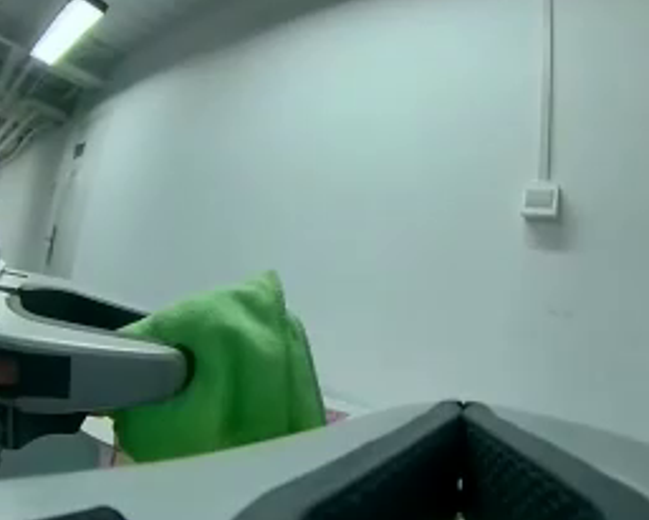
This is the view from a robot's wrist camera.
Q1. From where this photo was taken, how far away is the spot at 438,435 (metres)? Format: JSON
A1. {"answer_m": 0.095}

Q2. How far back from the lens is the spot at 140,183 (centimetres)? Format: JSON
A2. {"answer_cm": 208.1}

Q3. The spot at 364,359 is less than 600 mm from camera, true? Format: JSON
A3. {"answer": false}

